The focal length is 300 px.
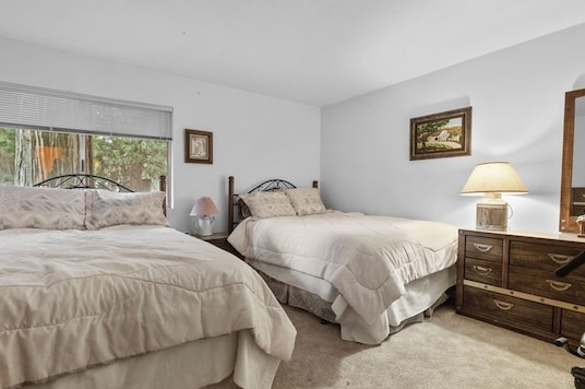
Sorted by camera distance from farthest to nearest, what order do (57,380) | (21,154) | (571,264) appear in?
(21,154), (571,264), (57,380)

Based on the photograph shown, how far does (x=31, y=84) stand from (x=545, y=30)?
4326mm

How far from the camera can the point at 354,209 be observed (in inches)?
165

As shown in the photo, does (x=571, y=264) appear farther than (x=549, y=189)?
No

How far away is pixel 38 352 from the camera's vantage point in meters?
0.89

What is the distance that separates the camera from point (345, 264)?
2077 mm

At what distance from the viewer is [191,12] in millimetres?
2110

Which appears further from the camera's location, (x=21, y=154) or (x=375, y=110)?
(x=375, y=110)

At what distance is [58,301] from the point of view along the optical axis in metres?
0.96

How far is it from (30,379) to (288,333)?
38.9 inches

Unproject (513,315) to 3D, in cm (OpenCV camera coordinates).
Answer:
(163, 90, 233)

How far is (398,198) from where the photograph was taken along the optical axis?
3.67 meters

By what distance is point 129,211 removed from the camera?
2424 mm

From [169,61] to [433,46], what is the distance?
97.4 inches

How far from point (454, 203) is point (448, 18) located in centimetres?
172

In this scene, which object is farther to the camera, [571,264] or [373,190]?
[373,190]

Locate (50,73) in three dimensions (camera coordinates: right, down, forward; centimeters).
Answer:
(-219, -109, 256)

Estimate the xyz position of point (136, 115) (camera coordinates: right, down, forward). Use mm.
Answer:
(-1645, -831, 3046)

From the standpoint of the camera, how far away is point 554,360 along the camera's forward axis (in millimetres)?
1935

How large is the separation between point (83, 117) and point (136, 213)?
118 cm

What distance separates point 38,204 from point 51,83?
118 centimetres

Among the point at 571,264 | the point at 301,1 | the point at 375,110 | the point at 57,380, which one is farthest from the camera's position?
the point at 375,110

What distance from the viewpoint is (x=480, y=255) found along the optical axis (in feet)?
8.31
